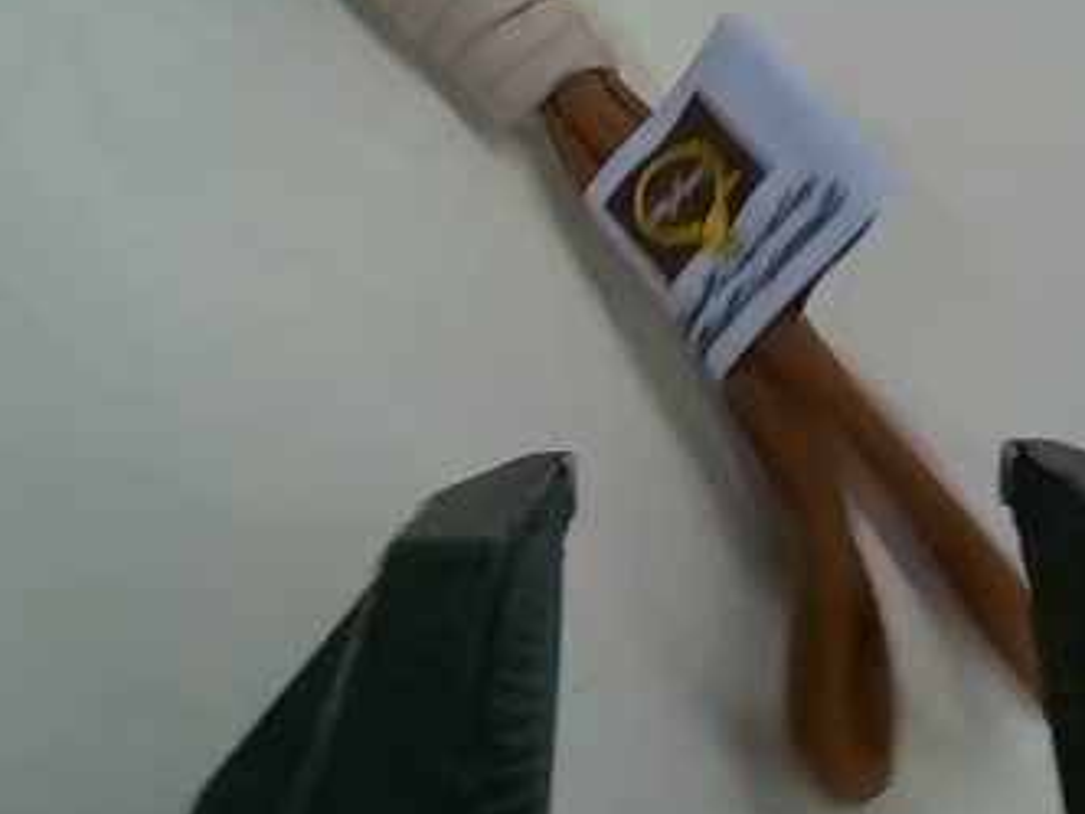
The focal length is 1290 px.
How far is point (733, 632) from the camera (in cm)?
13.2
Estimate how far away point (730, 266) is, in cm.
13.5
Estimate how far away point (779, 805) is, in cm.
11.8
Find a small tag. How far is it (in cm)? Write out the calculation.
Pixel: (736, 197)
Edge pixels: (646, 273), (821, 98)
Size in pixels = √((821 − 646)² + (273 − 98)²) = 247 px
Physical size ≈ 2.7 cm
Distance = focal length × physical size ÷ size in pixels = 1290 × 2.7 ÷ 247 = 14.1 cm
